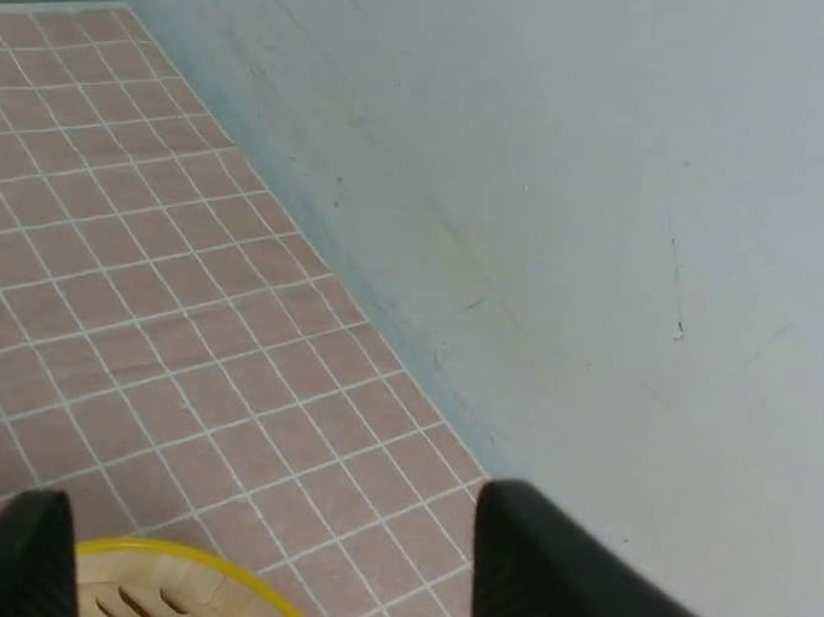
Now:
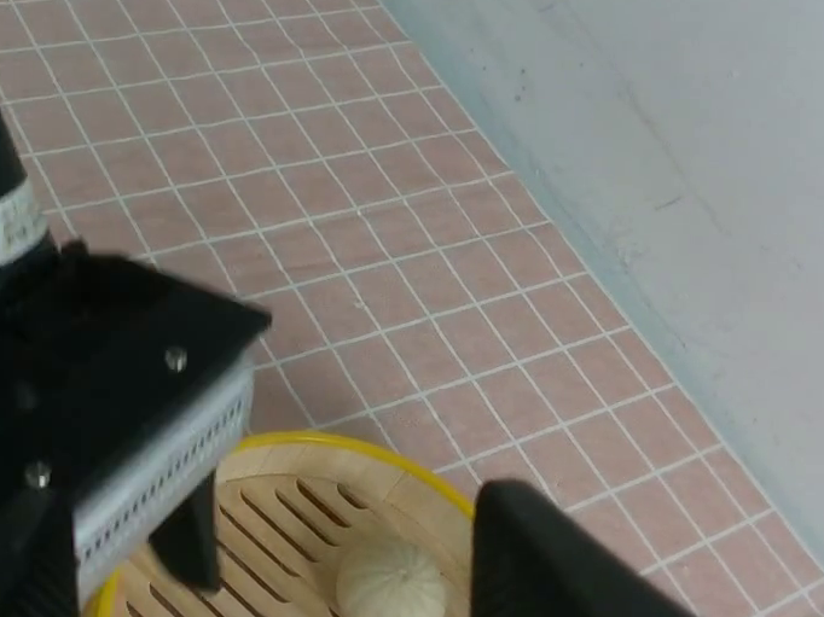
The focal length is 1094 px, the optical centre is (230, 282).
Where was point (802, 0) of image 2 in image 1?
[581, 120]
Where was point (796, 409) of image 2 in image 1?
[594, 499]
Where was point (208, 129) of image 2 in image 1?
[34, 231]
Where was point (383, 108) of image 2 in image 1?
[209, 211]
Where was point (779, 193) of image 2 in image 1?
[569, 296]
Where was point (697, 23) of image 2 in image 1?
[492, 138]
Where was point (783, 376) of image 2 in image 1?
[581, 467]
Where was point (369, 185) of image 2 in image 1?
[195, 286]
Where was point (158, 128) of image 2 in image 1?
out of view
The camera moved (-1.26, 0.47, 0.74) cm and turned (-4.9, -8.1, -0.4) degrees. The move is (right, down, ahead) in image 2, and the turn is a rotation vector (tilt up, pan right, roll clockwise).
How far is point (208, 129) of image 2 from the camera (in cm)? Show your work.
In image 1: (34, 231)
Lens distortion: small
Without the rotation = (34, 231) rotated by (4.9, 8.1, 0.4) degrees = (191, 137)
Parallax in x = 191 − 208 = -17 px
Pixels from centre = 191 − 230 = -39 px
Depth = (focal length × move right − pixels from centre × move ahead) / parallax = (1094 × (-1.26) − (-39) × 0.74) / (-17) = (-1378.44 − (-28.86)) / (-17) = -1349.58 / (-17) = 79.4 cm
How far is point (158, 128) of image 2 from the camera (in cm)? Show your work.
In image 1: out of view, so can't triangulate
Estimated depth ≈ 76.7 cm
